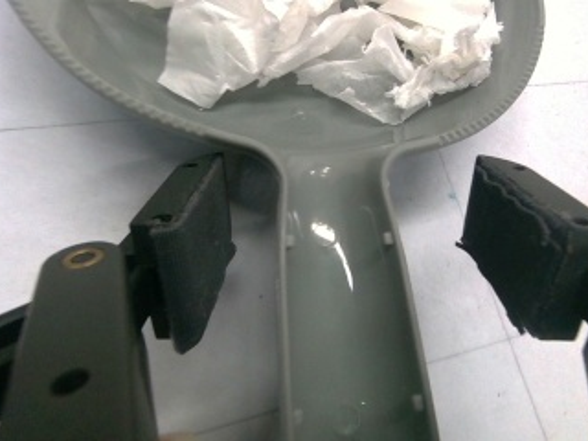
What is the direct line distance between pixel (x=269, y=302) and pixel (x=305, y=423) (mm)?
42 millimetres.
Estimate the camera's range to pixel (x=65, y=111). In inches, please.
4.9 inches.
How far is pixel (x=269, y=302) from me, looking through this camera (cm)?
11.3 centimetres.
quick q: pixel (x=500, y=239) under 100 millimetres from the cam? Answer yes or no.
Yes.
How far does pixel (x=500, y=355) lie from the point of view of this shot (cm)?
11.6 centimetres.
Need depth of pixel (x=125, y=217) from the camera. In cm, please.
11.6 centimetres.
